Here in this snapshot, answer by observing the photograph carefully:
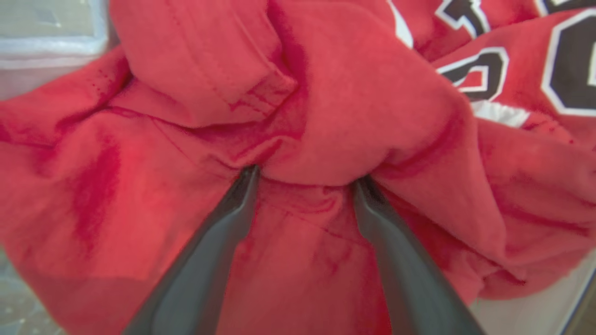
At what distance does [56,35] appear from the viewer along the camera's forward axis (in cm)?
8.9
